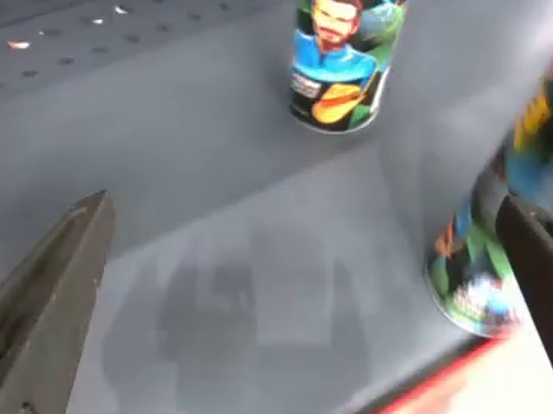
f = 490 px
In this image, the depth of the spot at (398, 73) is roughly 14.7 inches.
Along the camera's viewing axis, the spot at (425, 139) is 13.3 inches out.
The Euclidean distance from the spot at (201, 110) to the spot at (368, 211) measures 5.4 inches.
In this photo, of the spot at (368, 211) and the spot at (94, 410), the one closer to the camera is the spot at (94, 410).
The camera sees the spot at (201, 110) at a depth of 13.8 inches.
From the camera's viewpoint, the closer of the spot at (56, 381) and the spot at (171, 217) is the spot at (56, 381).
